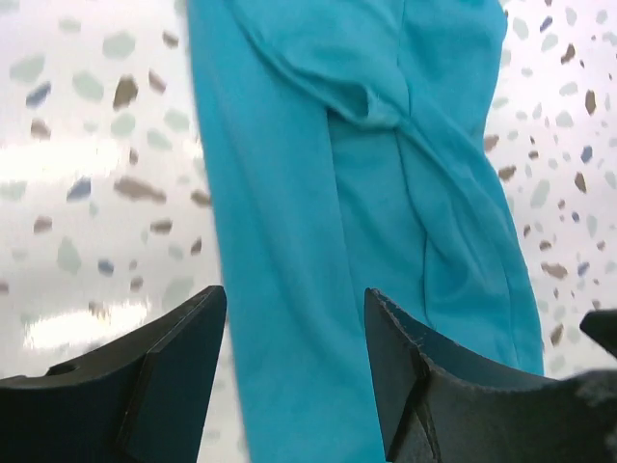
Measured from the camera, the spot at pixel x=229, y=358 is 258 mm away.
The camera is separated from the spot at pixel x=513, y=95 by 307 mm.
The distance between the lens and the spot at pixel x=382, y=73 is 250 mm.
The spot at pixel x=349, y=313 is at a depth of 266 mm.
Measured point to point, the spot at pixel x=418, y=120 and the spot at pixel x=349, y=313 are 143 mm apart.
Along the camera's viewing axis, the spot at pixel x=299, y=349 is 261 mm out.
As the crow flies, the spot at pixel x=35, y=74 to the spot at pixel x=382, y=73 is 210 mm.
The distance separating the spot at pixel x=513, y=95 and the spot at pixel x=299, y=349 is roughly 265 mm.
